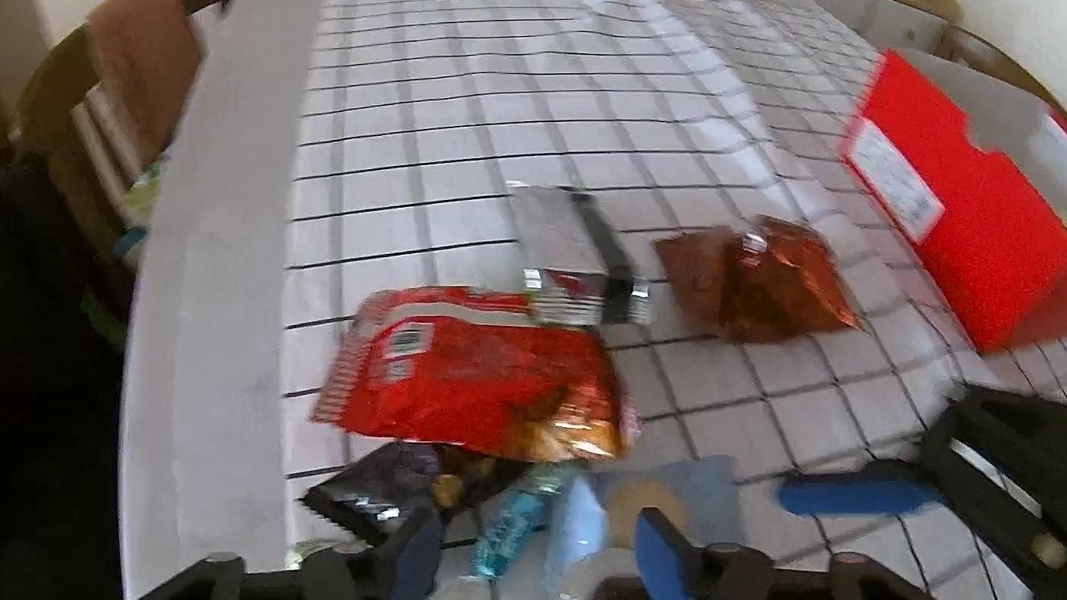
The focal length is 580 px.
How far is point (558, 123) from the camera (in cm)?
36.7
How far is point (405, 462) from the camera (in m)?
0.195
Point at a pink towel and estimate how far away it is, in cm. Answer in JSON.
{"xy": [133, 46], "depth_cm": 49.6}
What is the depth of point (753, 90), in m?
0.438
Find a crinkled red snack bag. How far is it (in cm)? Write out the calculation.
Pixel: (465, 377)
Endpoints: (339, 347), (621, 395)
Size in pixels = sqrt((621 - 339)**2 + (395 - 347)**2) = 286 px
Physical size ~ 10.4 cm
Distance from the camera = focal length * physical size / size in pixels = 580 * 10.4 / 286 = 21.1 cm
